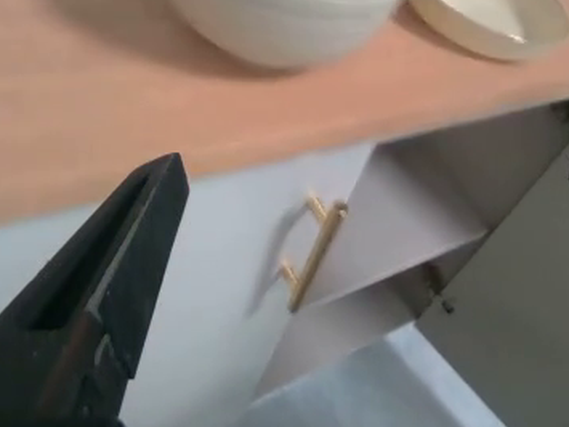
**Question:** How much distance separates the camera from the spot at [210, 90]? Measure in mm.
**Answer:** 279 mm

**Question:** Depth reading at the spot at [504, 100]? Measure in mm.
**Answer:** 364 mm

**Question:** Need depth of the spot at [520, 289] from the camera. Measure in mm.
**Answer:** 779 mm

